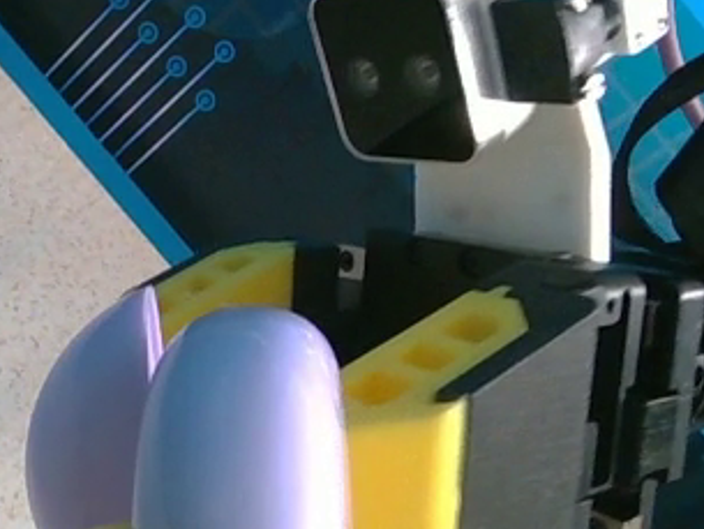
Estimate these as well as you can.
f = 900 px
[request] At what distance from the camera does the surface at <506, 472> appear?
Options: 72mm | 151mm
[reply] 151mm
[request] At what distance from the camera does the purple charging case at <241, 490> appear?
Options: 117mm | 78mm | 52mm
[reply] 78mm
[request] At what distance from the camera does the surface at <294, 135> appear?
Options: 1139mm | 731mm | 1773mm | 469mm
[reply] 731mm
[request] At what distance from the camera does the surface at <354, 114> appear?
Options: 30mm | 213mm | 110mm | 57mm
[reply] 213mm
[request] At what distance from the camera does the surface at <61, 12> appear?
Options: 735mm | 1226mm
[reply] 735mm
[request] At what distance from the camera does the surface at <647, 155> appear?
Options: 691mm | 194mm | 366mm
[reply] 691mm
